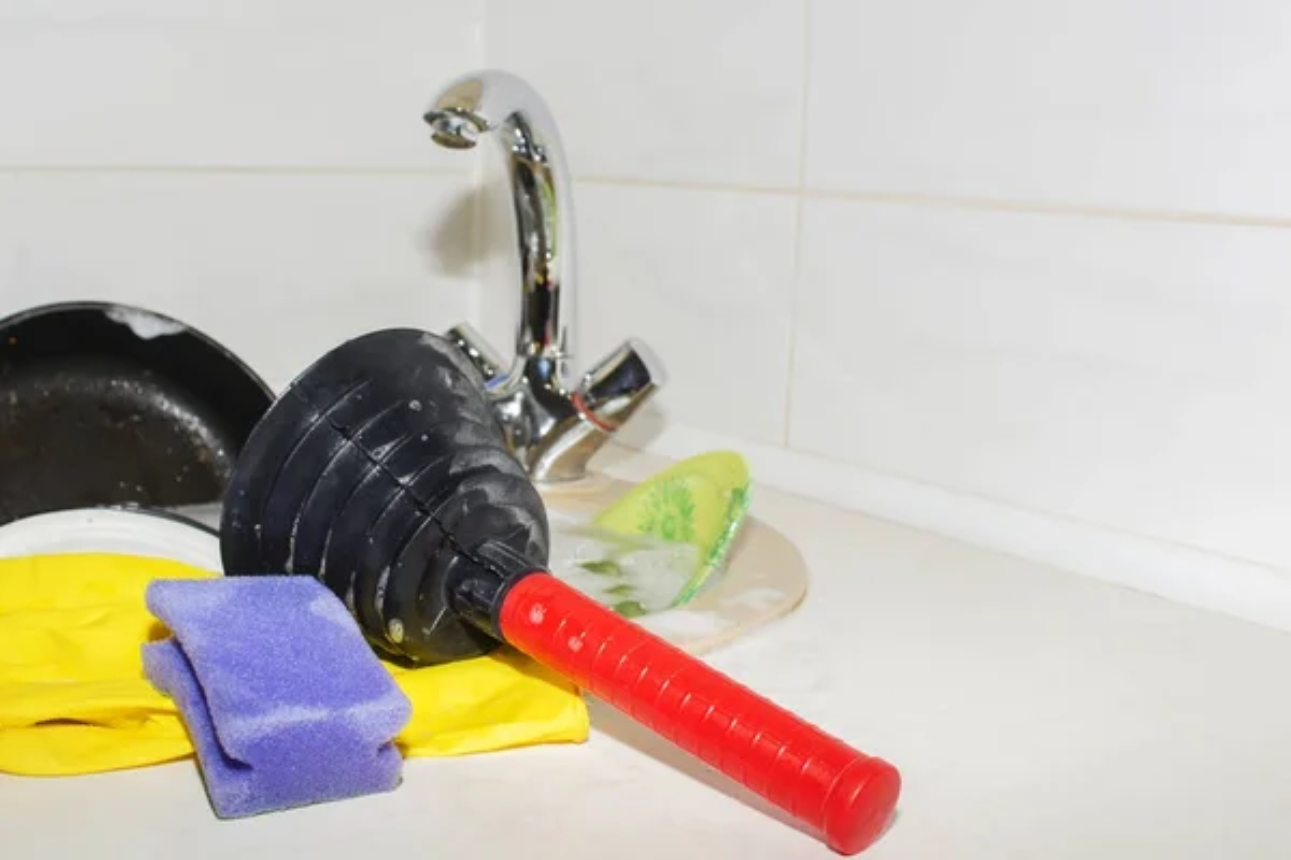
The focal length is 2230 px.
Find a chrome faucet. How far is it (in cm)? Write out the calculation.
Position in the image: (545, 289)
Endpoints: (489, 69), (584, 474)
Size in pixels = √((584 - 489)² + (474 - 69)²) = 416 px
True size ≈ 21.2 cm
Depth = focal length × true size / size in pixels = 2230 × 21.2 / 416 = 113.6 cm
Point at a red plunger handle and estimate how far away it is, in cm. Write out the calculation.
Position in the image: (702, 710)
Endpoints: (508, 594), (887, 818)
Size in pixels = √((887 - 508)² + (818 - 594)²) = 440 px
True size ≈ 15.3 cm
Depth = focal length × true size / size in pixels = 2230 × 15.3 / 440 = 77.5 cm
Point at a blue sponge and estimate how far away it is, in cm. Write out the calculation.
Position in the image: (276, 691)
Endpoints: (155, 581), (390, 790)
Size in pixels = √((390 - 155)² + (790 - 581)²) = 314 px
True size ≈ 10.9 cm
Depth = focal length × true size / size in pixels = 2230 × 10.9 / 314 = 77.4 cm
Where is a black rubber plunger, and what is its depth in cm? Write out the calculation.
Position in the image: (485, 581)
Endpoints: (272, 413), (878, 833)
Size in pixels = √((878 - 272)² + (833 - 413)²) = 737 px
True size ≈ 28.4 cm
Depth = focal length × true size / size in pixels = 2230 × 28.4 / 737 = 85.9 cm
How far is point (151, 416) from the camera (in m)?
1.097
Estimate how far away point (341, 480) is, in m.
0.861
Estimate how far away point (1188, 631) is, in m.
0.954
